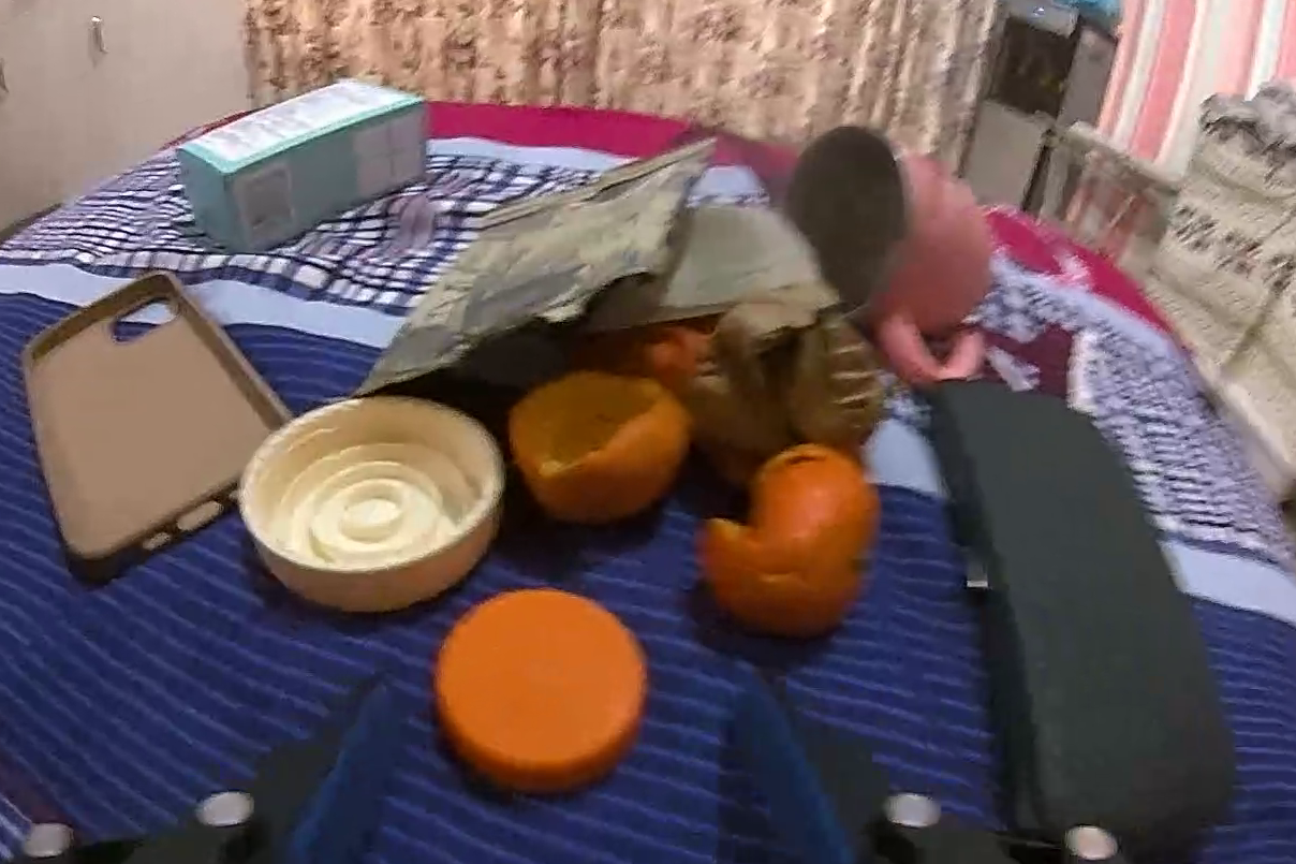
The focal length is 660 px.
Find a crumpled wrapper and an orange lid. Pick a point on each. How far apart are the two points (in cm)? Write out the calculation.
Crumpled wrapper: at (554, 274), depth ≈ 15.2 cm
Orange lid: at (540, 687), depth ≈ 11.7 cm
Gap in the image plane ≈ 8.9 cm
Depth gap = 15.2 − 11.7 = 3.5 cm
Total distance = √(gap in the image plane² + depth gap²) = √(8.9² + 3.5²) = 9.6 cm
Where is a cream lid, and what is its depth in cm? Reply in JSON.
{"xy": [371, 515], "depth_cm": 15.6}
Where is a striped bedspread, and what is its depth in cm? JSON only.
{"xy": [135, 617], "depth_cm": 13.0}
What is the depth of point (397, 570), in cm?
12.9
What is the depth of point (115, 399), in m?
0.19
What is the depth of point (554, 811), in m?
0.11
